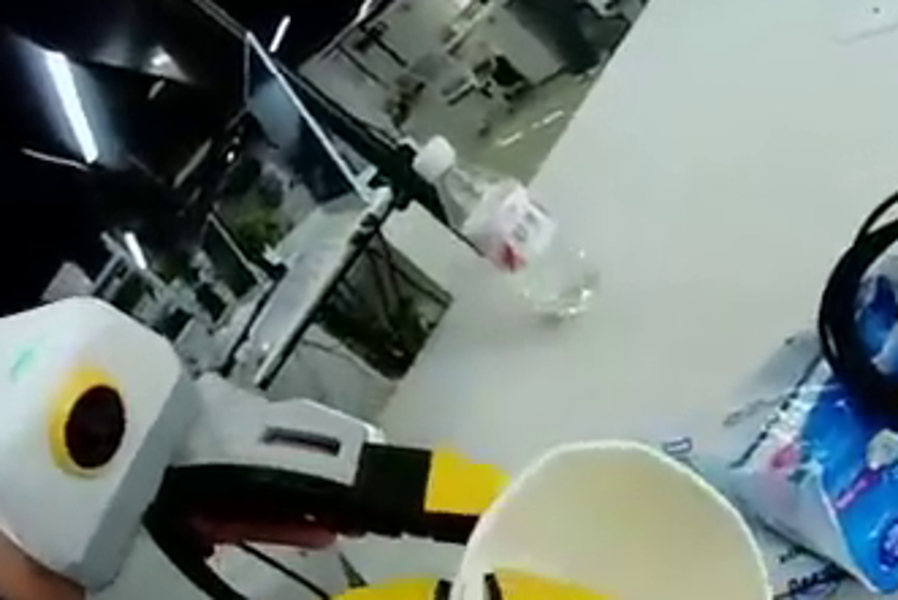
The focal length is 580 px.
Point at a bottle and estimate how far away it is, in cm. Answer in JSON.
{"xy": [492, 210], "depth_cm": 41.2}
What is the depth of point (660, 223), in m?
0.45
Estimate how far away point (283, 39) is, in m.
4.95
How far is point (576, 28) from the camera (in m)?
3.45
